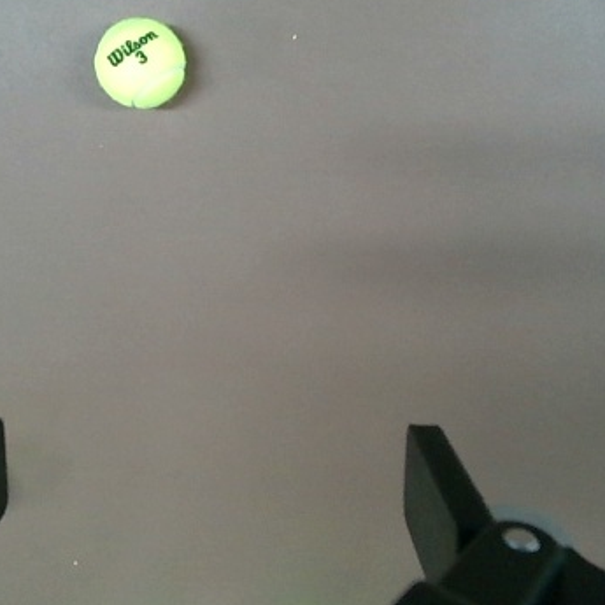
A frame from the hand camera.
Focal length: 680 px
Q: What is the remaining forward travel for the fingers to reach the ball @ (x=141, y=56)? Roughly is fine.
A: Still 35 cm.
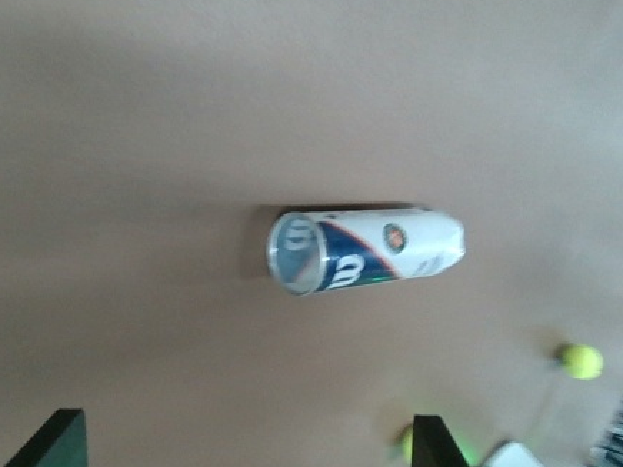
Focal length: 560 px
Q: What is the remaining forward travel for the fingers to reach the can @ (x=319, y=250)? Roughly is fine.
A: Still 31 cm.
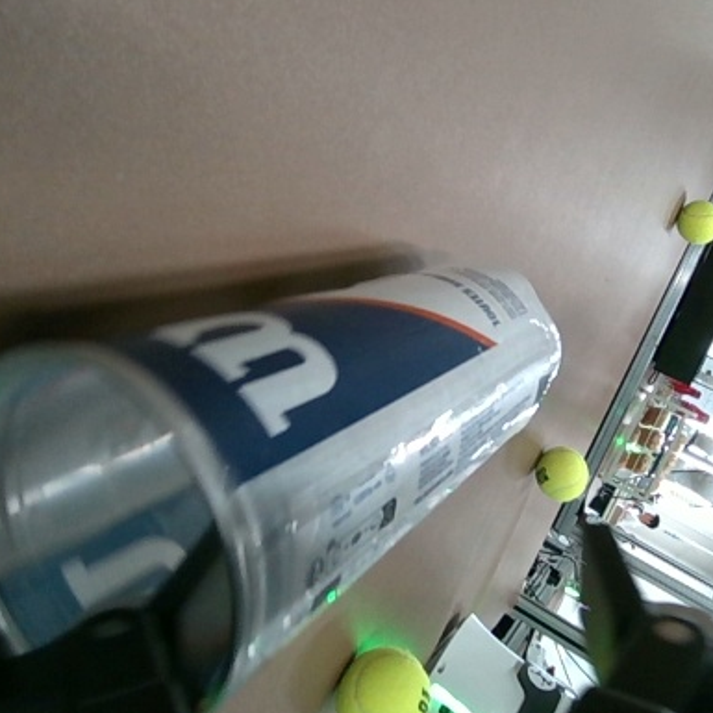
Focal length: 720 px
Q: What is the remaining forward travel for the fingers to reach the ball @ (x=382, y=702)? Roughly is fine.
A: Still 29 cm.
